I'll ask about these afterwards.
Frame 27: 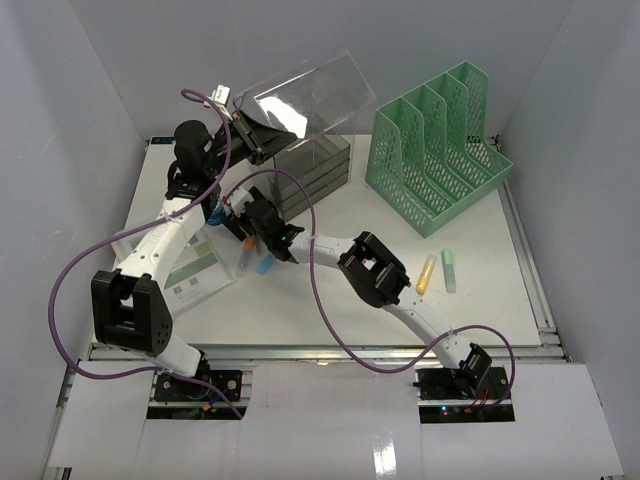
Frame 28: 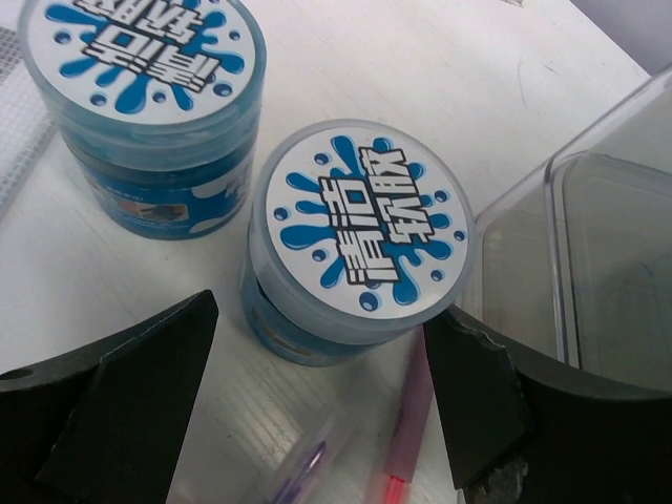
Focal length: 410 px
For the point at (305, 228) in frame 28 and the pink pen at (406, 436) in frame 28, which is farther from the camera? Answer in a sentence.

It would be the pink pen at (406, 436) in frame 28.

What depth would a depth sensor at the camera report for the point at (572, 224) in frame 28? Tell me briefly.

Roughly 13 centimeters from the viewpoint.

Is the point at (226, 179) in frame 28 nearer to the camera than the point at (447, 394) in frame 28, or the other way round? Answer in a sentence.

That would be the point at (447, 394) in frame 28.

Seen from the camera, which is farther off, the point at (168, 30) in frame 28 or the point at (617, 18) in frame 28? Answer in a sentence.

That's the point at (617, 18) in frame 28.

